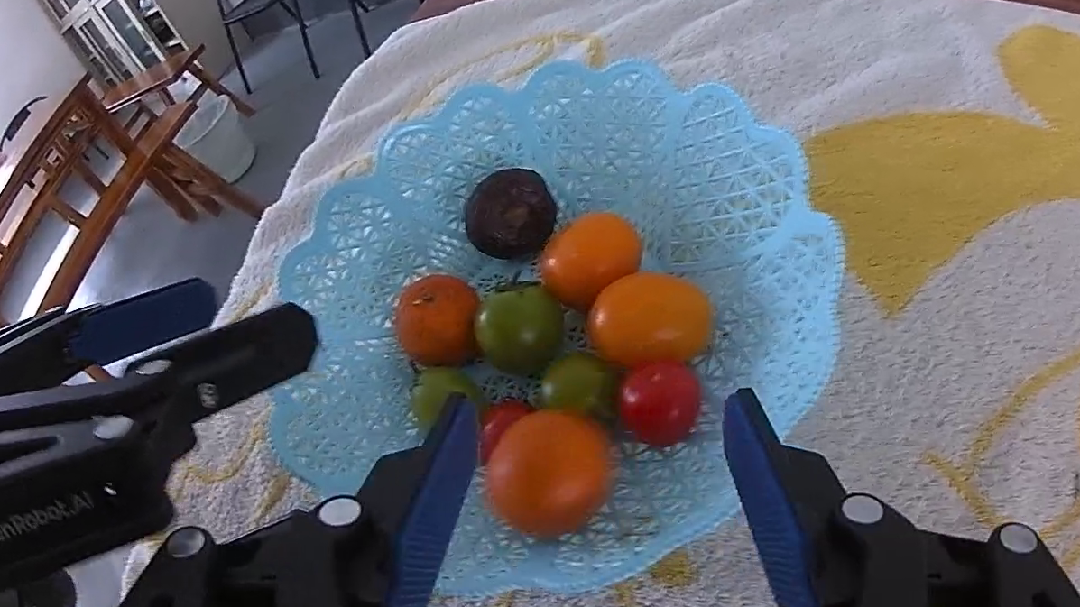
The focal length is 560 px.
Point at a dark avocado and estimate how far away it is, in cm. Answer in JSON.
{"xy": [511, 214], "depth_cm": 23.5}
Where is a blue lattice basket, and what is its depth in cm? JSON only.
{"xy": [696, 152], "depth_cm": 22.4}
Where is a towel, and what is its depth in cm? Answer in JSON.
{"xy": [1011, 387], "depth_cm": 16.7}
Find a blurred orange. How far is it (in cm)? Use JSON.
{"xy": [549, 470], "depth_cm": 14.8}
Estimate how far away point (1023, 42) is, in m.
0.266
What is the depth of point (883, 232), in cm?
21.9
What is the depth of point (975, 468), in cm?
15.5
